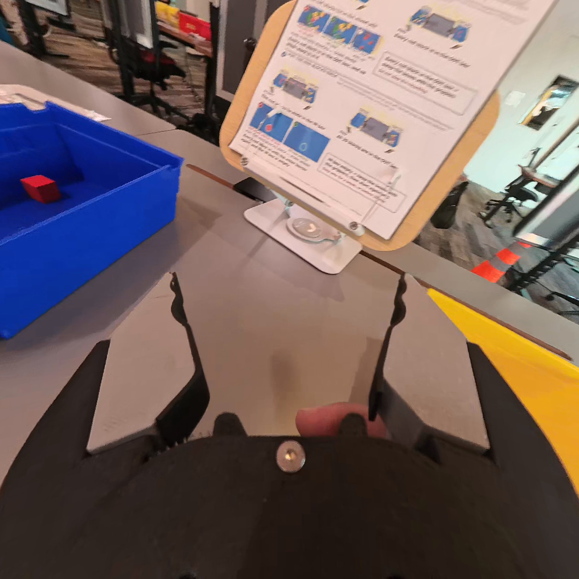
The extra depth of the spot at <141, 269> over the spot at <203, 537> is 286 millimeters.
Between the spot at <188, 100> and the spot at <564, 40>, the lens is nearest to the spot at <188, 100>.
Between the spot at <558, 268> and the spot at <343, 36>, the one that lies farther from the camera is the spot at <558, 268>.
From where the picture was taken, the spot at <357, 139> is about 333 millimeters away.
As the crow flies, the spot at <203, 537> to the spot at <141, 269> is 347 millimeters.
